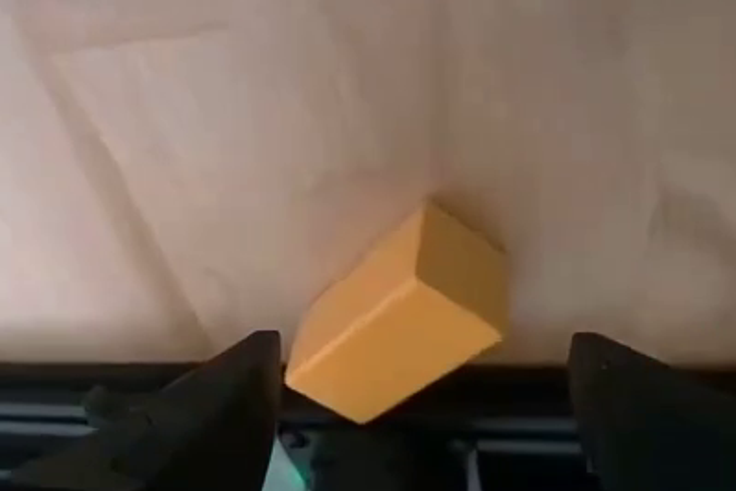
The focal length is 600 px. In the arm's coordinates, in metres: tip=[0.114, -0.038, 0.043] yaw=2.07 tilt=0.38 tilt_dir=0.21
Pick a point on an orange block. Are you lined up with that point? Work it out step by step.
Orange block: pixel (397, 314)
Where the gripper would land: (434, 201)
Offset right in the picture ≈ -0.008 m
Offset up in the picture ≈ -0.019 m
Picture right, in the arm's axes = (cos(yaw), sin(yaw)) = (cos(2.07), sin(2.07)) = (-0.479, 0.878)
Picture up, in the arm's axes = (-sin(yaw), cos(yaw)) = (-0.878, -0.479)
Move = offset right · picture right + offset up · picture up = -0.008 · (-0.479, 0.878) + (-0.019) · (-0.878, -0.479) = (0.021, 0.002) m
Goal = tip + move = (0.114, -0.038) + (0.021, 0.002) = (0.135, -0.036) m
Distance to move = √(0.021² + 0.002²) = 0.021 m
Lined up (within 0.02 m)? 0.021 ≥ 0.02, so no
